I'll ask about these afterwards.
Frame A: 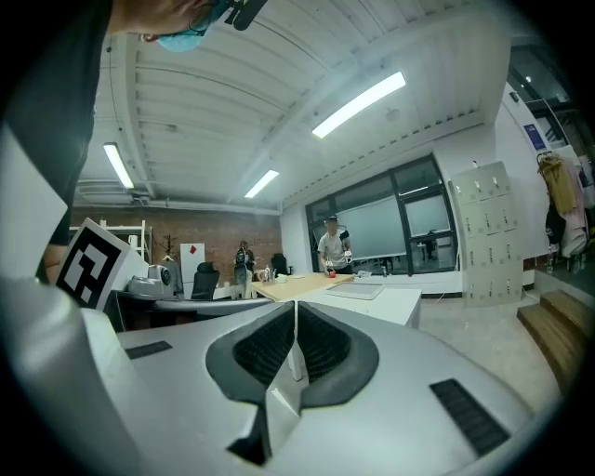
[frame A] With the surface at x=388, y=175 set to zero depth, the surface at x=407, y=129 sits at -2.9 feet.
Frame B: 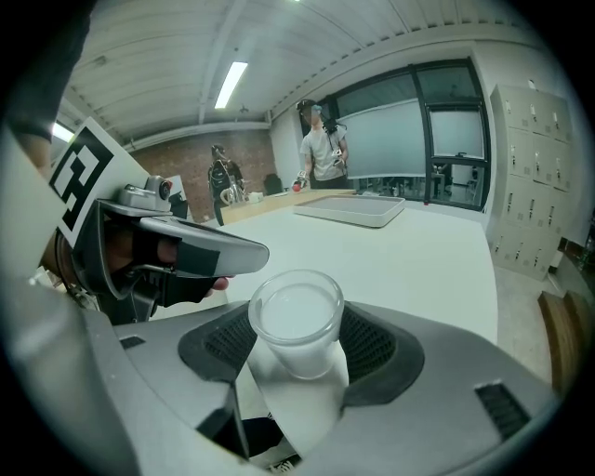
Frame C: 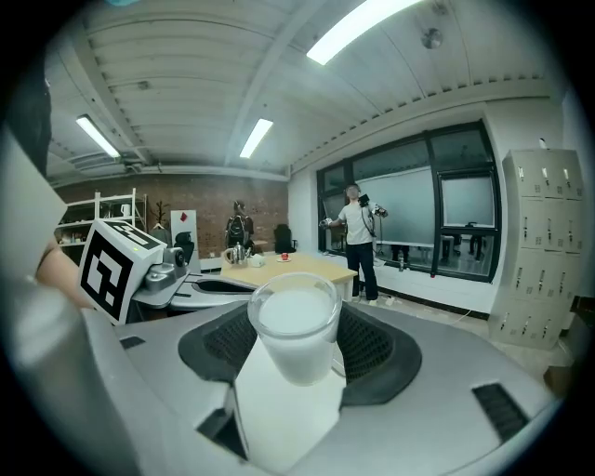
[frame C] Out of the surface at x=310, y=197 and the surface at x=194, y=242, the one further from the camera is the surface at x=310, y=197.
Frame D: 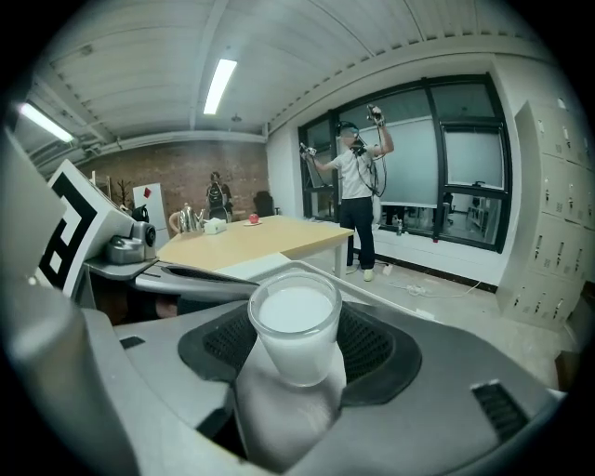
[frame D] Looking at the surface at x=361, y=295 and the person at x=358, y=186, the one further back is the person at x=358, y=186.
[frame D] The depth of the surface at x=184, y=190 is 8.3 feet.
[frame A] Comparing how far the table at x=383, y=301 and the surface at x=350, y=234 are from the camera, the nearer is the table at x=383, y=301.
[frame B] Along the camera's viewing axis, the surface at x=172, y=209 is 4.8 feet out.
